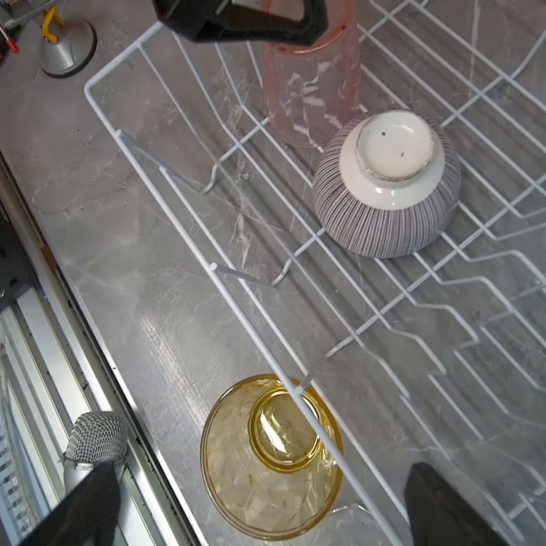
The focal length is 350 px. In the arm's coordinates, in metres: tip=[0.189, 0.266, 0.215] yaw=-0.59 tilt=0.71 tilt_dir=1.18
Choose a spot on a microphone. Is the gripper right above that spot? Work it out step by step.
Microphone: at (97, 441)
Where the gripper would land: (305, 403)
Gap right in the image ≈ -0.159 m
Gap up in the image ≈ -0.025 m
Image right, in the arm's axes = (cos(yaw), sin(yaw)) = (cos(-0.59), sin(-0.59)) = (0.831, -0.556)
Image up, in the arm's axes = (-sin(yaw), cos(yaw)) = (0.556, 0.831)
Move = gap right * image right + gap up * image up = -0.159 * (0.831, -0.556) + (-0.025) * (0.556, 0.831) = (-0.146, 0.068) m
Goal = tip + move = (0.189, 0.266) + (-0.146, 0.068) = (0.043, 0.334) m
Length of the move = sqrt((-0.146)^2 + 0.068^2) = 0.161 m
Lined up (within 0.02 m)? 0.161 >= 0.02, so no
